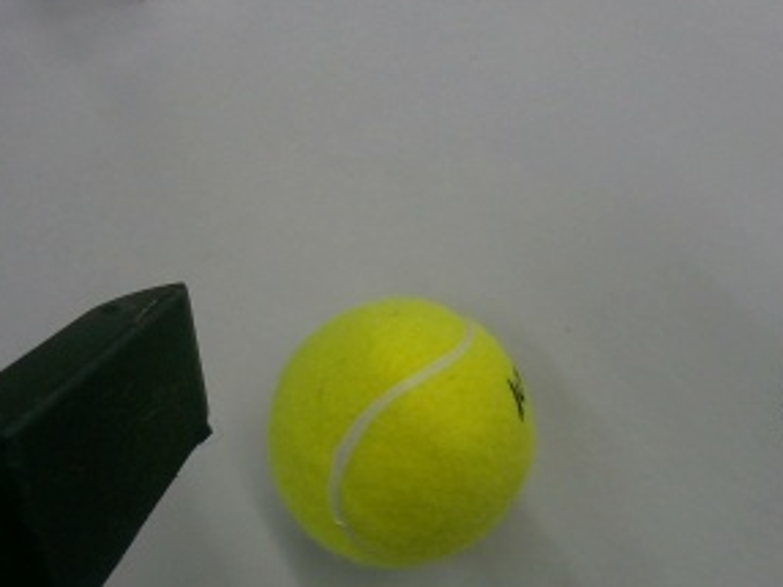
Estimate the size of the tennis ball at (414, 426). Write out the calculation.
Real size ≈ 6.0 cm
Edges: (275, 473), (523, 390)
Apparent size = √((523 - 275)² + (473 - 390)²) = 262 px
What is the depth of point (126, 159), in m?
0.231
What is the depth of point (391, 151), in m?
0.237
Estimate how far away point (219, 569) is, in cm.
16.6
